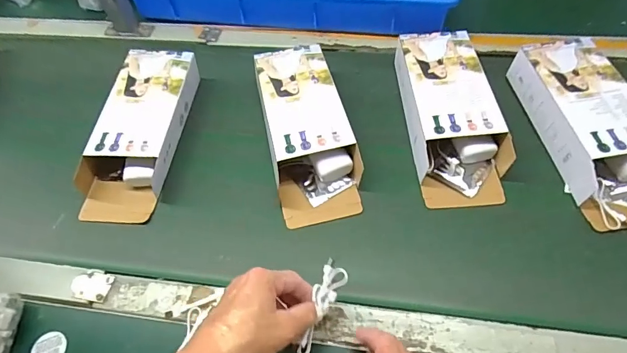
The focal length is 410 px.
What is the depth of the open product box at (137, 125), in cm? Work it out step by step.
Edge pixels: (165, 51), (104, 222)
Actual size ≈ 24.3 cm
Size in the image = √((165 - 104)² + (222 - 51)²) = 182 px
Depth = focal length × actual size / size in the image = 410 × 24.3 / 182 = 54.7 cm
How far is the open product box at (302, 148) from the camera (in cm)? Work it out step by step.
Edge pixels: (294, 47), (329, 221)
Actual size ≈ 23.5 cm
Size in the image = √((329 - 294)² + (221 - 47)²) = 177 px
Depth = focal length × actual size / size in the image = 410 × 23.5 / 177 = 54.4 cm
